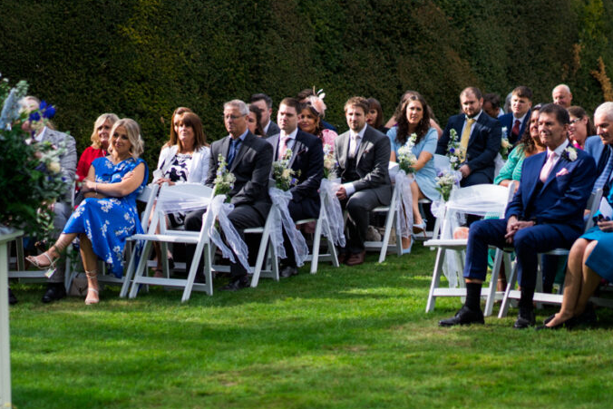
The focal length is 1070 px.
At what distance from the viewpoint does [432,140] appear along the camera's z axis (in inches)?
482

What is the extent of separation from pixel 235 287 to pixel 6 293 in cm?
481

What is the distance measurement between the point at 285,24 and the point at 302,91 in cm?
120

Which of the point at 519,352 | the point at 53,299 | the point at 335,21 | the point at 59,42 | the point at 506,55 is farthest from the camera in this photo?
the point at 506,55

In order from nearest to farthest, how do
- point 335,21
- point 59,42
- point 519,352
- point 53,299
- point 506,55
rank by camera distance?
point 519,352 → point 53,299 → point 59,42 → point 335,21 → point 506,55

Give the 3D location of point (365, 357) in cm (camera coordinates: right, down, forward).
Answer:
(38, 97, 676)

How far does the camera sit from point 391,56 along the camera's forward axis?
16.2 meters

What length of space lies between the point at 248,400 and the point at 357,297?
137 inches

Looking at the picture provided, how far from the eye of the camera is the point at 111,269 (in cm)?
992

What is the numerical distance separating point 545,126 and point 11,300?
4754 millimetres

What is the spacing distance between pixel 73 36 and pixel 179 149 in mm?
2816

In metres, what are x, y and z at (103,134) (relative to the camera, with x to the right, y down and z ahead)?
(-1.92, -0.66, 10.28)

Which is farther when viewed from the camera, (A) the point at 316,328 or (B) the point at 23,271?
(B) the point at 23,271

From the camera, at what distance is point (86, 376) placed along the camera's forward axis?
6.43m

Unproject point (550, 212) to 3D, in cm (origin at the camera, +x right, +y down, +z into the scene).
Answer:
(181, 6, 786)

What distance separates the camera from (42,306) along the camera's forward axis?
9116 millimetres

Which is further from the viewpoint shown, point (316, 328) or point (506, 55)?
point (506, 55)

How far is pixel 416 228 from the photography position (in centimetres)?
1294

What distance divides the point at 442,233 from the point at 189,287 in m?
2.23

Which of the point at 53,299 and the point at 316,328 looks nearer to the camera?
the point at 316,328

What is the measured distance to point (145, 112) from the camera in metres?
13.0

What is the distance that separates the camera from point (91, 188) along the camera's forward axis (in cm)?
940

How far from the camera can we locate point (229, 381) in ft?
20.4
